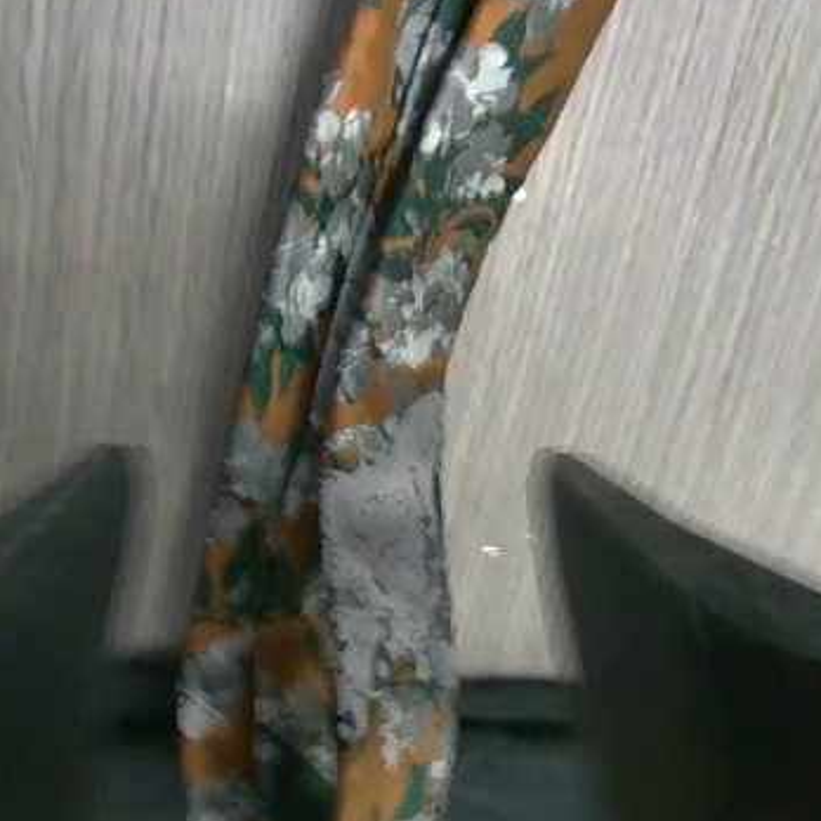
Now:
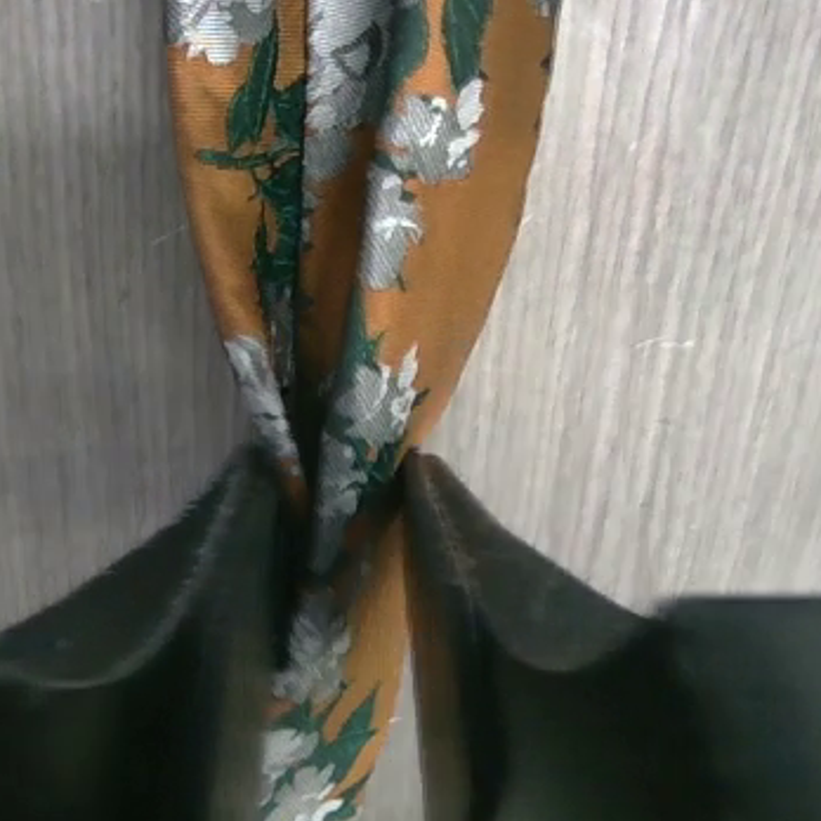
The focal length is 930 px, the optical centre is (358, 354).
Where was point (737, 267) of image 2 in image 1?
[819, 184]
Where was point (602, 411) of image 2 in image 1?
[705, 287]
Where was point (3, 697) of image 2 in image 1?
on the gripper
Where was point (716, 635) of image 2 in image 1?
on the gripper
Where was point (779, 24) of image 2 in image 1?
out of view
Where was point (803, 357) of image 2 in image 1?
out of view
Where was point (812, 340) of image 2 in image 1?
out of view
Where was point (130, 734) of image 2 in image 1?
on the gripper
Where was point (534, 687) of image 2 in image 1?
on the gripper
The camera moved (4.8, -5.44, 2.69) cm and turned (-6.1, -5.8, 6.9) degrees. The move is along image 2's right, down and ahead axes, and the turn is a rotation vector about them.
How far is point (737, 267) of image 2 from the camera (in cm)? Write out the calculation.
Same point in image 1: (819, 184)
Lens distortion: small
Corrected for the turn = (819, 184) rotated by (6.1, 5.8, -6.9) degrees = (926, 0)
Shift in y = 0 − 267 = -267 px
Pixels from centre = 0 − 354 = -354 px
Depth = (focal length × move down − pixels from centre × move ahead) ÷ shift = (930 × (-5.44) − (-354) × 2.69) ÷ (-267) = (-5059.2 − (-952.26)) ÷ (-267) = -4106.94 ÷ (-267) = 15.4 cm
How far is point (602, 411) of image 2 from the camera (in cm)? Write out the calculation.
Same point in image 1: (705, 287)
Lens distortion: small
Corrected for the turn = (705, 287) rotated by (6.1, 5.8, -6.9) degrees = (806, 131)
Shift in y = 131 − 411 = -280 px
Pixels from centre = 131 − 354 = -223 px
Depth = (focal length × move down − pixels from centre × move ahead) ÷ shift = (930 × (-5.44) − (-223) × 2.69) ÷ (-280) = (-5059.2 − (-599.87)) ÷ (-280) = -4459.33 ÷ (-280) = 15.9 cm
